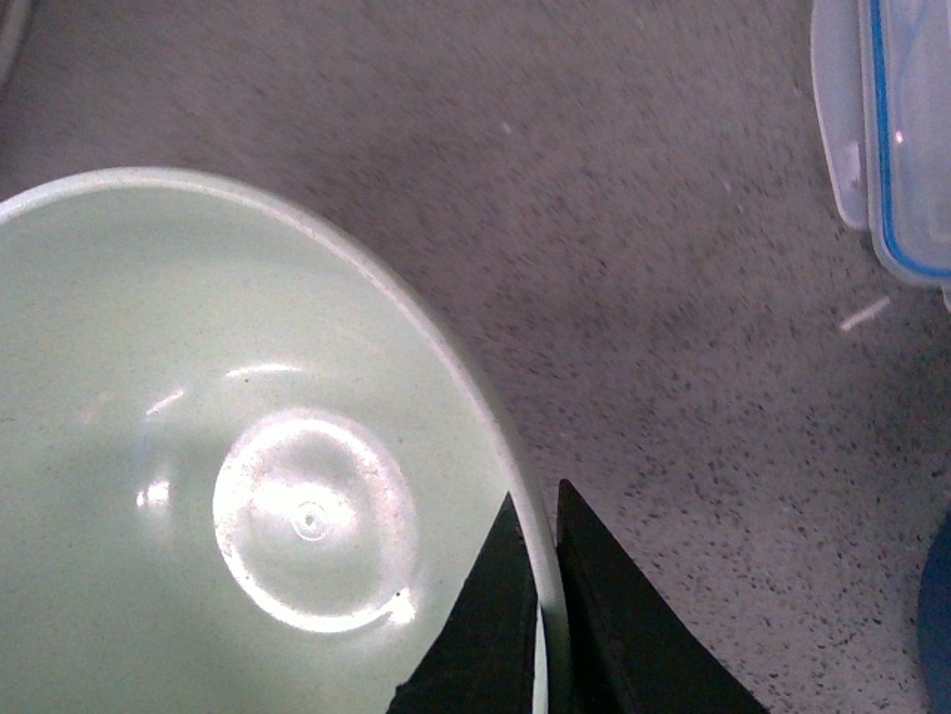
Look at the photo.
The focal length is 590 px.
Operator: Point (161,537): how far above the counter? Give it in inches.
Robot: about 4.3 inches
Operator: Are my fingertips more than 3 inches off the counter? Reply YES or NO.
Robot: YES
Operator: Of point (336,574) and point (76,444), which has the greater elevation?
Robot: point (76,444)
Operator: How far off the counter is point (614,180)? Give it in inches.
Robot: about 0.0 inches
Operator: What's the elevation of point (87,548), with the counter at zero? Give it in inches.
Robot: about 4.7 inches
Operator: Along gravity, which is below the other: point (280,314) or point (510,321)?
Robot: point (510,321)
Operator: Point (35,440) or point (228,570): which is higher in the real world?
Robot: point (35,440)
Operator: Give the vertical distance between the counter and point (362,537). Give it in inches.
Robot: about 4.2 inches
